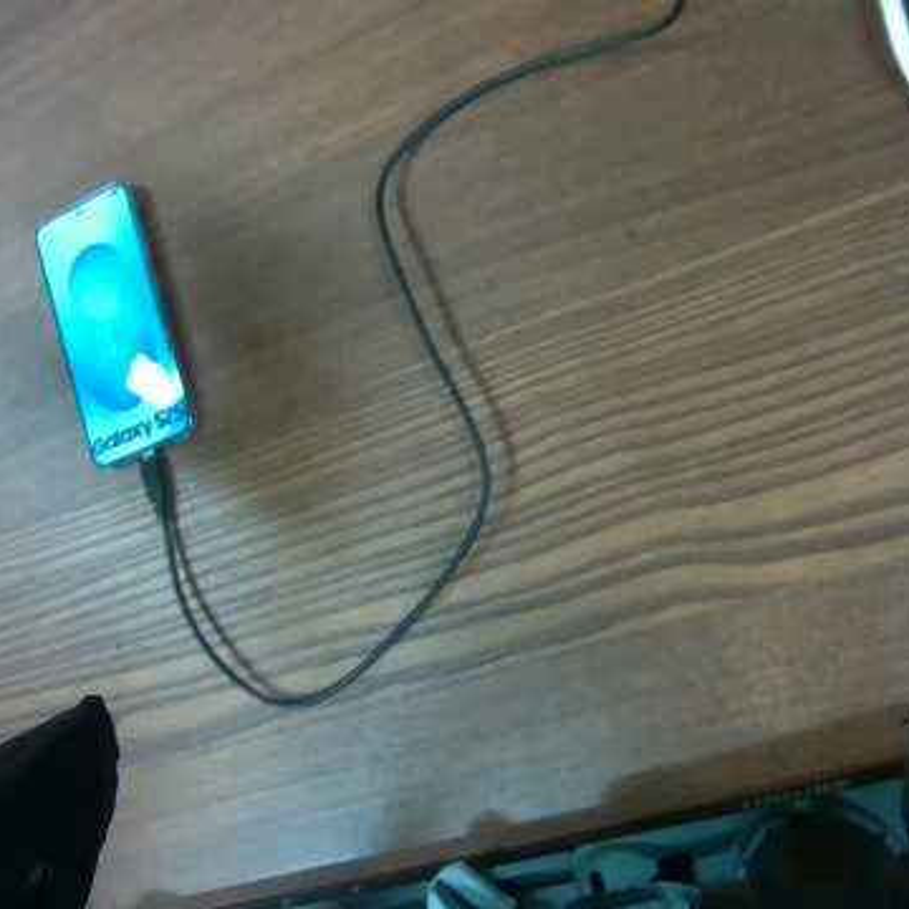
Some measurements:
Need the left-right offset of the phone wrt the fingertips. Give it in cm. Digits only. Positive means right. -21.1
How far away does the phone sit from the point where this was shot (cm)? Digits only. 44.0
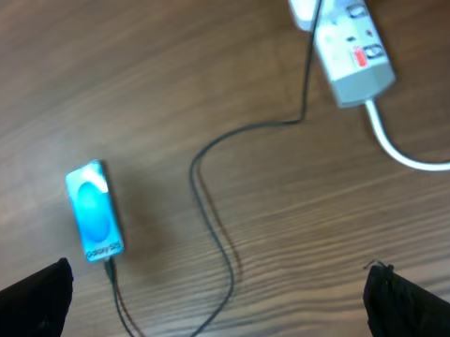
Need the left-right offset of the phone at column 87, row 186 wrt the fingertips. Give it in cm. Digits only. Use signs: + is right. -20.3
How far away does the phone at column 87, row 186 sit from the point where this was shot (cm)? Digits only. 46.3
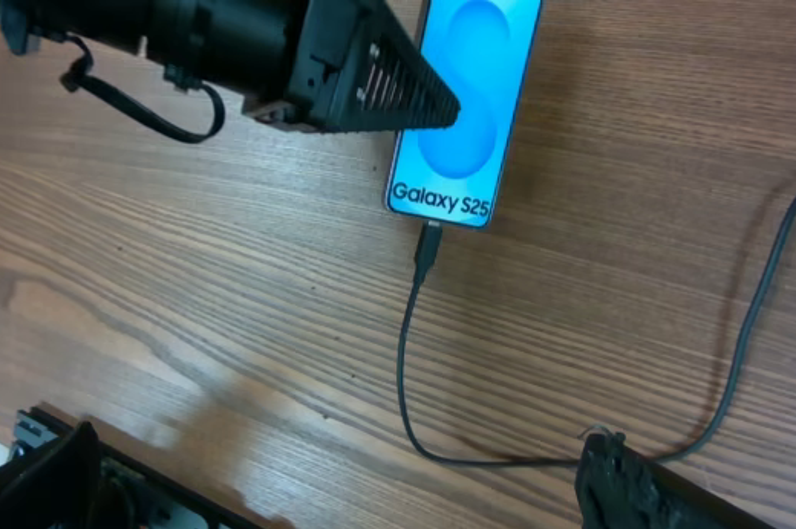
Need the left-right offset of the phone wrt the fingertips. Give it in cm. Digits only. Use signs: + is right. +7.4
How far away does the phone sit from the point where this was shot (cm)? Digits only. 27.5
